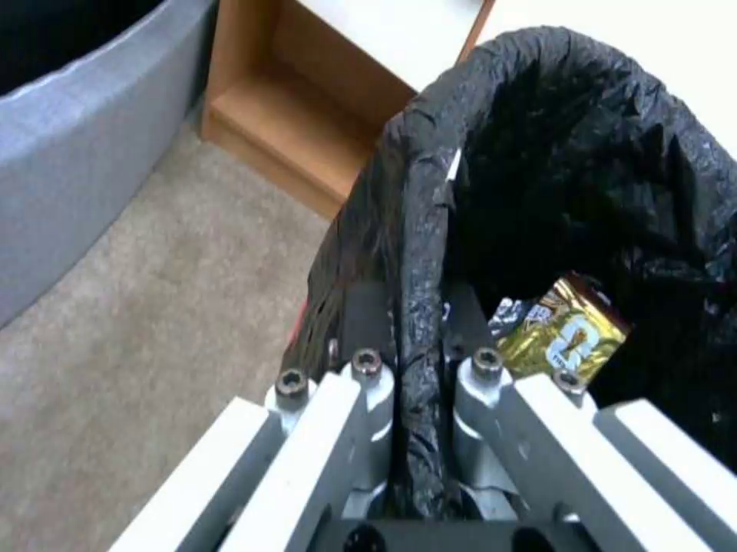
For my depth test, please say which of the gold snack wrapper @ (563, 329) and the surface at (30, 460) is the farther object.
A. the gold snack wrapper @ (563, 329)
B. the surface at (30, 460)
B.
Can you see whether the surface at (64, 62) or the surface at (370, 110) is farther from the camera?
A. the surface at (64, 62)
B. the surface at (370, 110)
B.
The surface at (294, 511) closer than the surface at (335, 97)?
A. No
B. Yes
B.
How far back from the lens is the surface at (452, 405)?
A. 435 millimeters
B. 201 millimeters
C. 92 millimeters
D. 43 millimeters
C.
How far away does the surface at (408, 214) sit from the point where this was shot?
A. 53 millimeters
B. 205 millimeters
C. 104 millimeters
C.
